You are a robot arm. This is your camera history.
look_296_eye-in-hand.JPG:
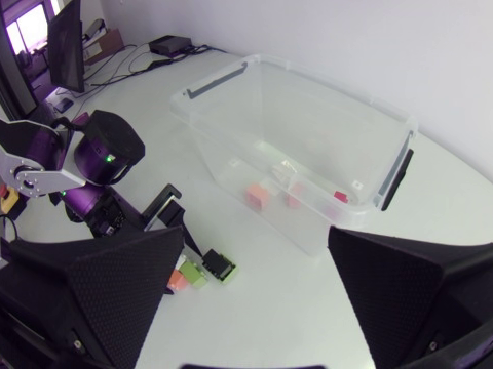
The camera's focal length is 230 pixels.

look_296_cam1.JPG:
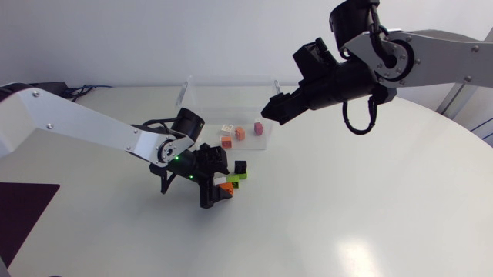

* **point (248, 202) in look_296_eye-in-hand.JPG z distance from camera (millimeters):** 363
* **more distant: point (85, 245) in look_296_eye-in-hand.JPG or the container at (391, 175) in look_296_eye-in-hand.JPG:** container at (391, 175) in look_296_eye-in-hand.JPG
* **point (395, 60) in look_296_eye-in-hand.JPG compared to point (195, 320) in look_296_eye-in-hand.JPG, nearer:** point (195, 320) in look_296_eye-in-hand.JPG
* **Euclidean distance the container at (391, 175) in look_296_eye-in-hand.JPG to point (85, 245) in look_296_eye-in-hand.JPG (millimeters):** 221
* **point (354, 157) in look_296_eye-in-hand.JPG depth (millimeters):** 328
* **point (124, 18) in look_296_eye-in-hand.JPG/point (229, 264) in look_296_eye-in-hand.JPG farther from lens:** point (124, 18) in look_296_eye-in-hand.JPG
